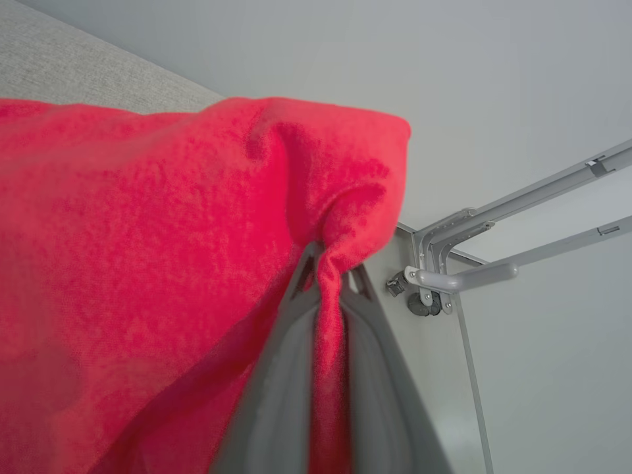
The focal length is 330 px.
<question>How far is the point at (63, 41) away from the point at (91, 72) in centimetres?</question>
<answer>2.6 centimetres</answer>
<question>Let me check the distance from the point at (64, 90) to the point at (27, 79). I need it in centimetres.</question>
<answer>1.7 centimetres</answer>
<question>Report the depth value at the point at (27, 79). I need it in centimetres.</question>
<answer>17.4 centimetres</answer>
<question>Depth to the point at (64, 90), please. I need it in centimetres.</question>
<answer>18.5 centimetres</answer>
